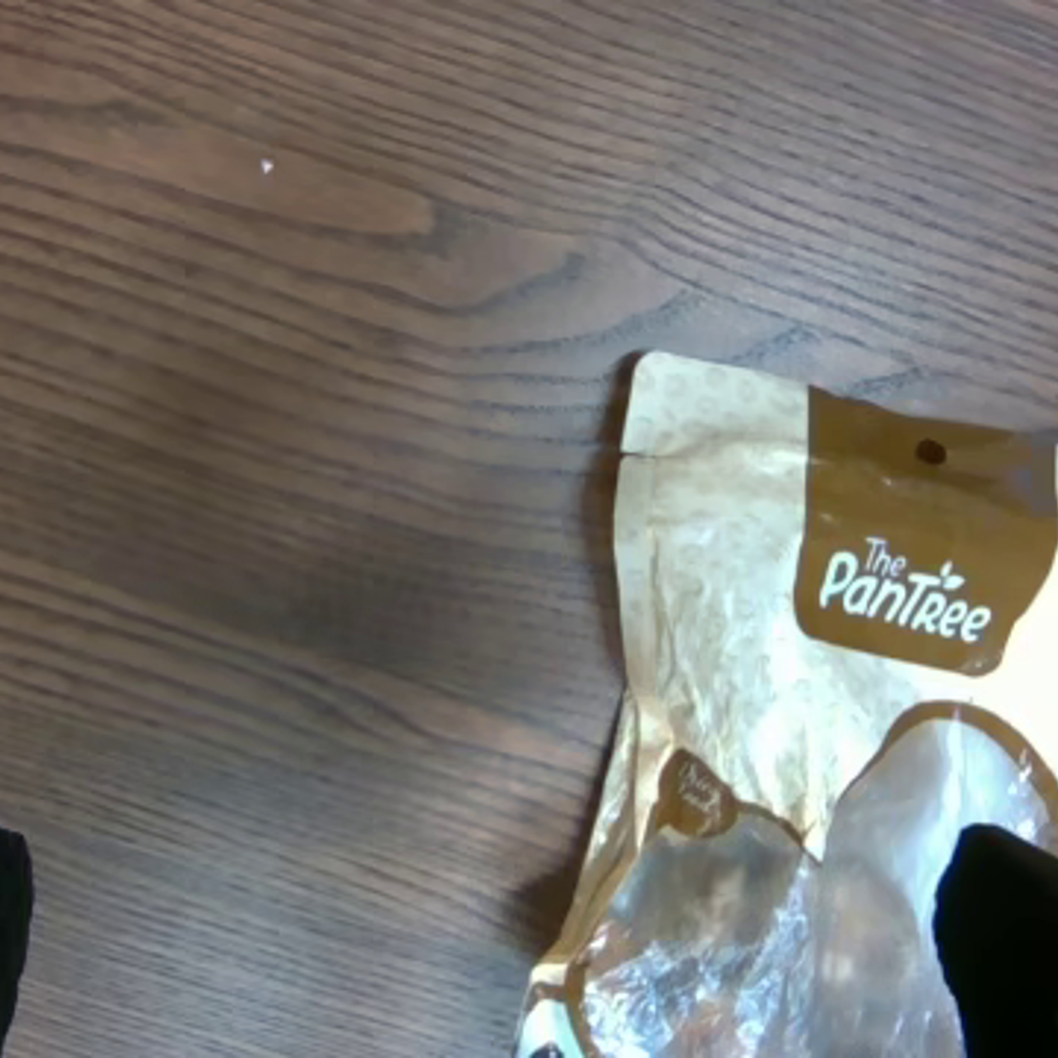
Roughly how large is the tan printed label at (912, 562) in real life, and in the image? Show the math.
True span ≈ 6.1 cm
Endpoints: (892, 658), (943, 425)
Span in pixels = √((943 − 892)² + (658 − 425)²) = 239 px
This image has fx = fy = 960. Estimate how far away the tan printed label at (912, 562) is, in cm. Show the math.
Depth = focal length × true span ÷ span in pixels = 960 × 6.1 ÷ 239 = 24.5 cm
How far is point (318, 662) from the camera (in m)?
0.26
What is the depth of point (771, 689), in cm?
22.0
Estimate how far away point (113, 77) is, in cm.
23.9
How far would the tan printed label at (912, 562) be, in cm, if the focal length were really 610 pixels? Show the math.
Depth = focal length × true span ÷ span in pixels = 610 × 6.1 ÷ 239 = 15.6 cm
